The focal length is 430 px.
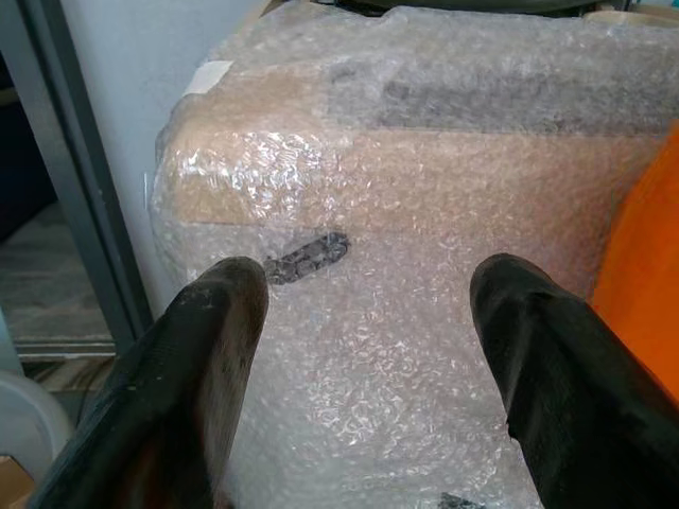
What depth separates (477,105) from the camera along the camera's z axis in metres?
0.251

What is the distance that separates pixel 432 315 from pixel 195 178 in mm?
164

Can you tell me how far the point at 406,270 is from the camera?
259 millimetres

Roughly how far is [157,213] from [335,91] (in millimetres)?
131

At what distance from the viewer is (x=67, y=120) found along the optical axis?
0.722 metres

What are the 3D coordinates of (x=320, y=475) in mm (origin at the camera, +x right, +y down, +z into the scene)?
(-17, 166, 323)

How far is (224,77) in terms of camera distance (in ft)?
0.890

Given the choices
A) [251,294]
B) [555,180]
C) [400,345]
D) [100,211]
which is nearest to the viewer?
[251,294]

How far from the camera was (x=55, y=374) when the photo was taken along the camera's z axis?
41.17 inches

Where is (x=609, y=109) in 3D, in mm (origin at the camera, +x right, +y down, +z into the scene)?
(158, -86, 254)

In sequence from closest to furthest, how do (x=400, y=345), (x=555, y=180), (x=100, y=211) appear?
1. (x=555, y=180)
2. (x=400, y=345)
3. (x=100, y=211)

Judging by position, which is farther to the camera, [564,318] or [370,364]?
[370,364]

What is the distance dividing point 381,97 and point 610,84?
0.465 ft

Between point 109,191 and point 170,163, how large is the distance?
66.4 centimetres

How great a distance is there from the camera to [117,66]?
0.720 metres

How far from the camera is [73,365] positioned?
1082 mm

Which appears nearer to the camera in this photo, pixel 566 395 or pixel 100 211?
pixel 566 395

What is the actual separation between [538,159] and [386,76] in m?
0.101

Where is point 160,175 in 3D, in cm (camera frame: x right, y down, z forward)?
(-10.9, -4.7, 25.6)

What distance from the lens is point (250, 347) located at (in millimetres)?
94

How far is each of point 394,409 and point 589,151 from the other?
203mm

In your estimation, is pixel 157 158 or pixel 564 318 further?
pixel 157 158

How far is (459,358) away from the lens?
0.921ft
